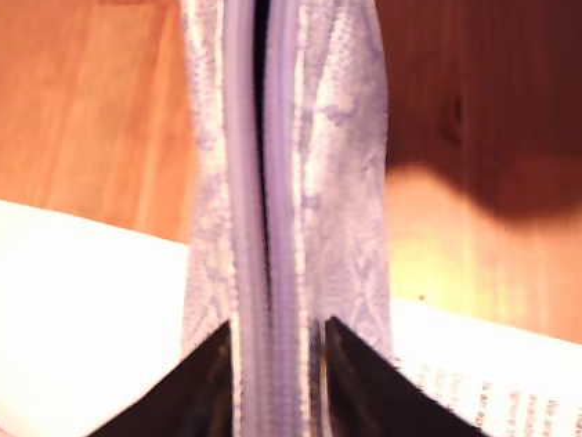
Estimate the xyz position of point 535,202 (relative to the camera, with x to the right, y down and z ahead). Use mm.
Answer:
(76, -5, 200)

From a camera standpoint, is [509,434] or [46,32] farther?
[46,32]

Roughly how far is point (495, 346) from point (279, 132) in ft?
0.335

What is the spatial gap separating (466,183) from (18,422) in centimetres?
16.2

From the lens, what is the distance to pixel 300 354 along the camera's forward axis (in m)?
0.115

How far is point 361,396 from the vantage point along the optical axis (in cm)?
9.9

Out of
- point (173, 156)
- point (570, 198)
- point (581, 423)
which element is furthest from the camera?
point (173, 156)

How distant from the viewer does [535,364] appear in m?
0.185

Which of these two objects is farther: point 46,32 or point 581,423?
point 46,32

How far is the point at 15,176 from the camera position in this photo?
8.89 inches

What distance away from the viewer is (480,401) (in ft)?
0.602

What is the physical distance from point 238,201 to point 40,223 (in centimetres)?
12.2

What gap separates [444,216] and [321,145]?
0.263 feet

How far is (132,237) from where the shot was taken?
0.697 feet

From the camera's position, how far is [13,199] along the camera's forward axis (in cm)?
22.3

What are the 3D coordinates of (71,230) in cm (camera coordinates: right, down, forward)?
(-7.7, 0.4, 21.6)

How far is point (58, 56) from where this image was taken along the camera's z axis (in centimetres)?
23.9

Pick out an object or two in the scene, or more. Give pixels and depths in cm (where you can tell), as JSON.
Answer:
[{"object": "pouch", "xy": [340, 140]}, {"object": "zipper", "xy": [263, 140], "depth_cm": 12.8}]
